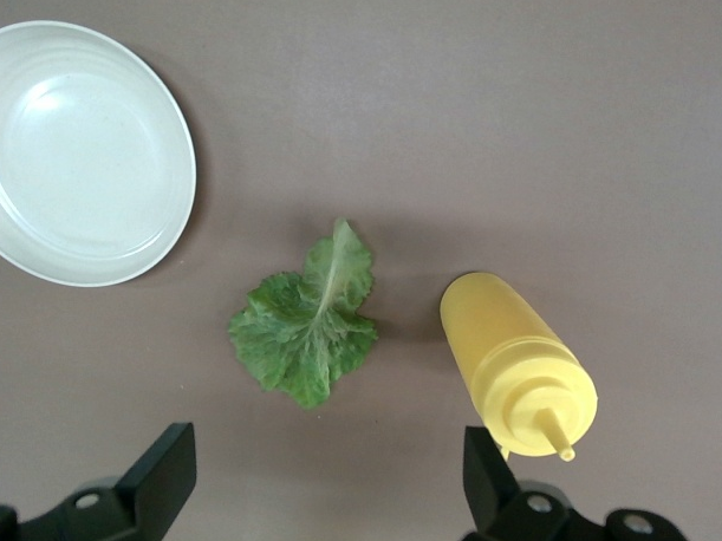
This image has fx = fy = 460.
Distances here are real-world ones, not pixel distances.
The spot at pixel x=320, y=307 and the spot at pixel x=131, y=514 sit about 0.272 m from each other.
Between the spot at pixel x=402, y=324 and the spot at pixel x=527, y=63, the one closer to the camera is the spot at pixel x=527, y=63.
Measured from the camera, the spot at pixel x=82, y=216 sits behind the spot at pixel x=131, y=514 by 0.271 m.
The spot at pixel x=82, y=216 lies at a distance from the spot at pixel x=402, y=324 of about 0.287 m.
